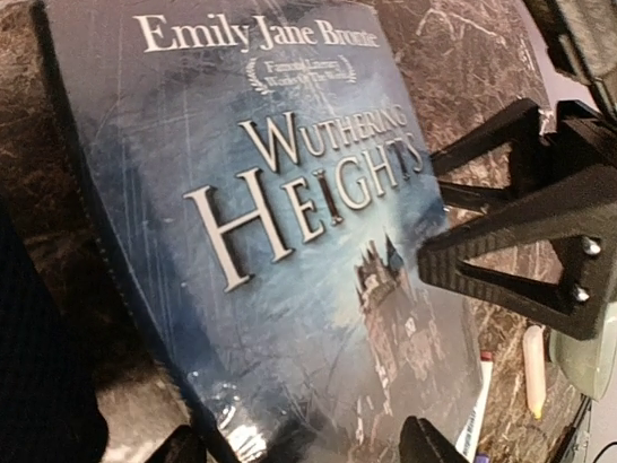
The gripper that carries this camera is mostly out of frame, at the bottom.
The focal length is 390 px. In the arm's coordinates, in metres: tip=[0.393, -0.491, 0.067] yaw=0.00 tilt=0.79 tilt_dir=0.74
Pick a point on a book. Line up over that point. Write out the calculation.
Book: at (239, 121)
Spot straight below the gripper: (293, 435)
Error right in the picture ~ -0.013 m
Error up in the picture ~ 0.085 m
Picture right, in the arm's axes = (cos(yaw), sin(yaw)) = (cos(0.00), sin(0.00)) = (1.000, 0.000)
Picture up, in the arm's axes = (-sin(yaw), cos(yaw)) = (0.000, 1.000)
Move = error right * picture right + error up * picture up = -0.013 * (1.000, 0.000) + 0.085 * (0.000, 1.000) = (-0.013, 0.085) m
Goal = tip + move = (0.393, -0.491) + (-0.013, 0.085) = (0.380, -0.406) m
Length of the move = sqrt((-0.013)**2 + 0.085**2) = 0.086 m
Lined up already (within 0.02 m)? 0.086 >= 0.02, so no
